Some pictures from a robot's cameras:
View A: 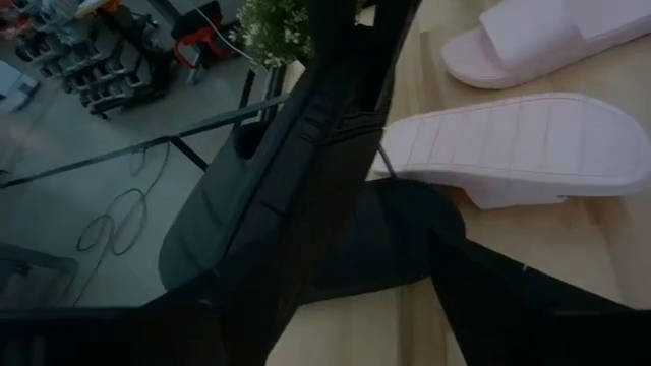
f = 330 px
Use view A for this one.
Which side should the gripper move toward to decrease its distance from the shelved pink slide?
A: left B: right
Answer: B
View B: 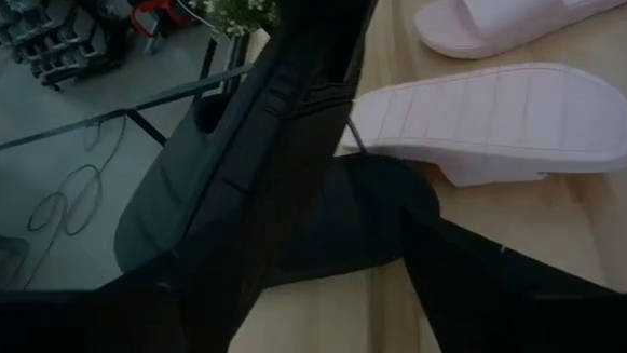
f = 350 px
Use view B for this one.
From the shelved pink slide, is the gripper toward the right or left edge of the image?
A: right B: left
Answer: B
